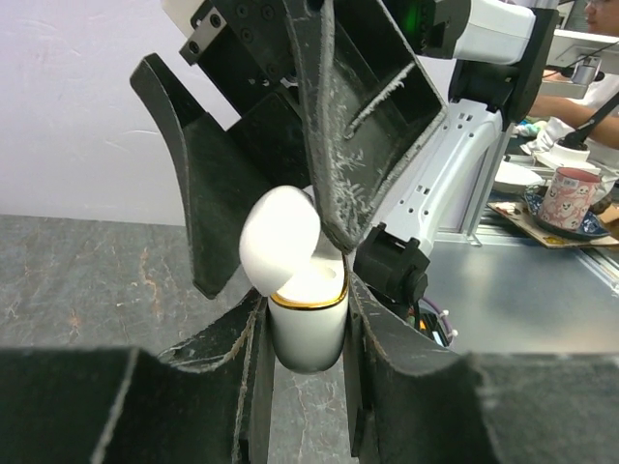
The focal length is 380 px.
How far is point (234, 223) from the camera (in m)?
0.185
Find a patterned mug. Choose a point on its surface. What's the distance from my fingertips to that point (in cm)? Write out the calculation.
Where the fingertips would meet: at (310, 281), depth ≈ 14.9 cm
Patterned mug: at (566, 198), depth ≈ 79.5 cm
Forward = object depth - fingertip depth = 79.5 - 14.9 = 64.6 cm
Right of the fingertips ≈ 53.4 cm
Down from the fingertips ≈ -9.3 cm
Straight-line distance = √(forward² + right² + down²) = √(64.6² + 53.4² + (-9.3)²) = 84.3 cm
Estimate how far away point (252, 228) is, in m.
0.096
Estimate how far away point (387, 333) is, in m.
0.089
